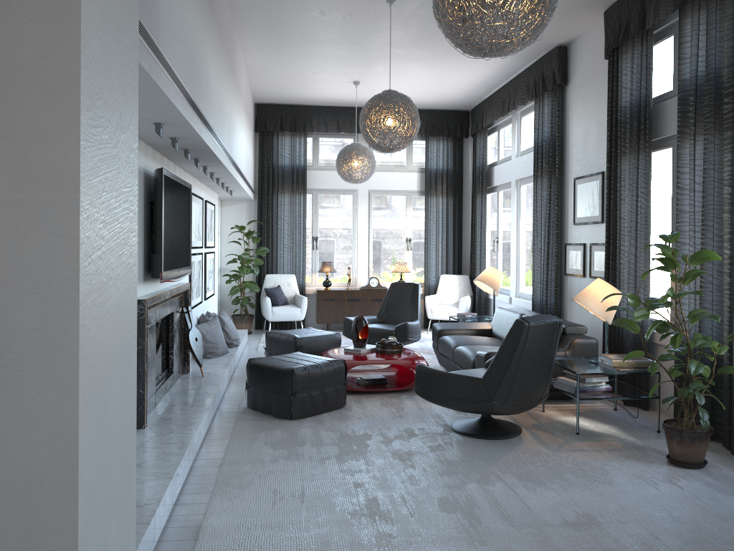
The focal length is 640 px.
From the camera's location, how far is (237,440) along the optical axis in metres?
4.04

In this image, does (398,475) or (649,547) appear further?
(398,475)

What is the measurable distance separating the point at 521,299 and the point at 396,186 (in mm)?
2856

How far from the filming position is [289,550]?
2584 mm

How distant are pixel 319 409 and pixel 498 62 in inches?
176

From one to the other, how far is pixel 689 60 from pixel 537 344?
2.26 m

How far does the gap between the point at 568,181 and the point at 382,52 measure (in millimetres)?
2371

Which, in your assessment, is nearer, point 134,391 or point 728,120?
point 134,391

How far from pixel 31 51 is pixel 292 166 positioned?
8.60m

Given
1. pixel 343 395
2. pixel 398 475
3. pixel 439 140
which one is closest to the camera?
pixel 398 475

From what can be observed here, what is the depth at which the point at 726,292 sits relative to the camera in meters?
3.95

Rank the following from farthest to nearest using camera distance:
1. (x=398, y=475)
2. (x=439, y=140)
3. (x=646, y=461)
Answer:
(x=439, y=140), (x=646, y=461), (x=398, y=475)

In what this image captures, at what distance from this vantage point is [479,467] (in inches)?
141

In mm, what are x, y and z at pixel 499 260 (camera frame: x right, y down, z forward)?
(1820, 148, 8693)

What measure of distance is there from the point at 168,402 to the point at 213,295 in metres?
3.37

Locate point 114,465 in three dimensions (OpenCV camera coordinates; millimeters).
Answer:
(-379, 323, 954)

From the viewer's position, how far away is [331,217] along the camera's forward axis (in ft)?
31.2

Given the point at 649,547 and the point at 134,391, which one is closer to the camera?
the point at 134,391

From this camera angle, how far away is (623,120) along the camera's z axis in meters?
5.20

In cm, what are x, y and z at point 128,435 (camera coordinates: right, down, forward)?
(-39, 30, 104)

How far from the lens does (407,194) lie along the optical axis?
9632mm

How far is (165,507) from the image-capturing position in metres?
2.80

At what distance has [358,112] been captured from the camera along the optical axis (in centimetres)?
937
